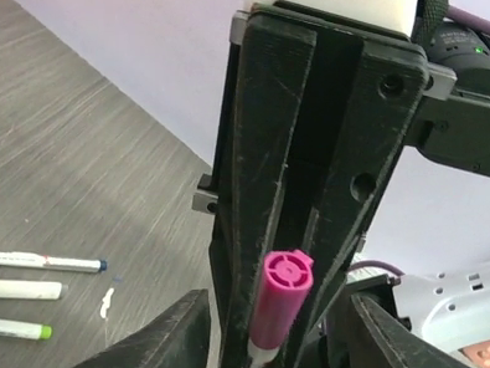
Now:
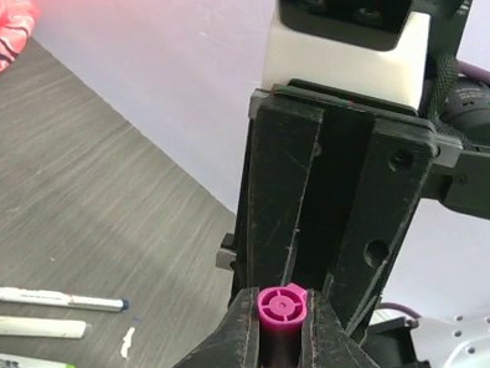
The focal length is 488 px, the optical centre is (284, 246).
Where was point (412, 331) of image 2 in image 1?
[394, 288]
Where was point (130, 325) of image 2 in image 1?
[110, 285]
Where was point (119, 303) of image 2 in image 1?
[97, 264]
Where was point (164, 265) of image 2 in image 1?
[145, 225]
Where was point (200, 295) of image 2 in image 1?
[182, 255]
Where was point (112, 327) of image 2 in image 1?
[90, 288]
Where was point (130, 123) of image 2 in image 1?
[108, 79]
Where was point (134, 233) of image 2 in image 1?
[113, 192]
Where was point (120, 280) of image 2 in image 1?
[99, 240]
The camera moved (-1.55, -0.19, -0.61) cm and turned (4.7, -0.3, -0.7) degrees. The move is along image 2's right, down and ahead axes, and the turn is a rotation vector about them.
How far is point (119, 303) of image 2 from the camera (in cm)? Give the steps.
Match in image 1: (97, 264)
Lens distortion: small
With the camera's turn undone = (97, 264) rotated by (-4.7, 0.3, 0.7) degrees = (98, 302)
Parallax in x = 98 - 119 = -21 px
Pixels from centre = 98 - 284 = -186 px
Depth = (focal length · move right - pixels from centre · move ahead) / parallax = (488 · (-1.55) - (-186) · (-0.61)) / (-21) = (-756.4 - 113.46) / (-21) = -869.86 / (-21) = 41.4 cm
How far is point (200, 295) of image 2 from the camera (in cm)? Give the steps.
Match in image 1: (182, 255)
Lens distortion: small
With the camera's turn undone = (182, 255) rotated by (-4.7, 0.3, 0.7) degrees = (184, 294)
Parallax in x = 184 - 200 = -16 px
Pixels from centre = 184 - 284 = -100 px
Depth = (focal length · move right - pixels from centre · move ahead) / parallax = (488 · (-1.55) - (-100) · (-0.61)) / (-16) = (-756.4 - 61) / (-16) = -817.4 / (-16) = 51.1 cm
